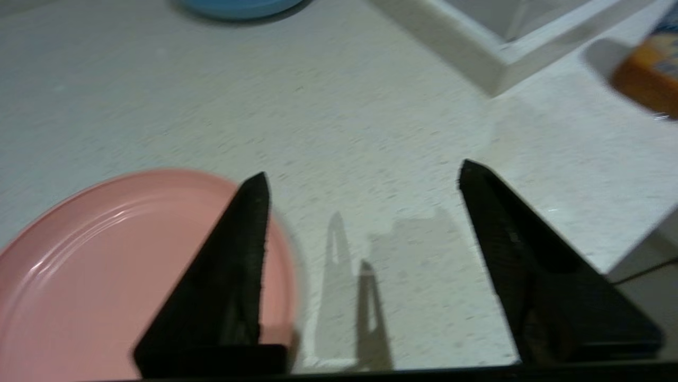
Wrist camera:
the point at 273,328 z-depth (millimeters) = 220
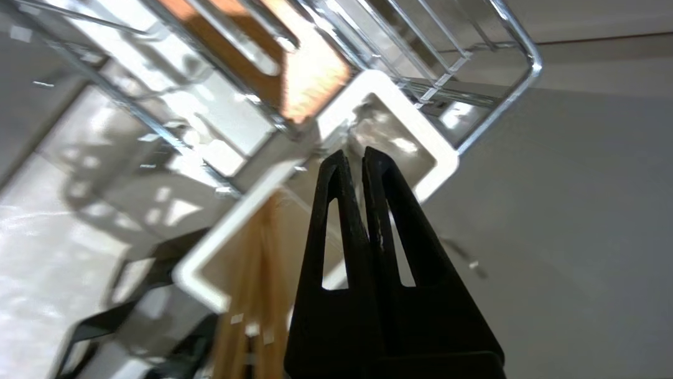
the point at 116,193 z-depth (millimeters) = 784
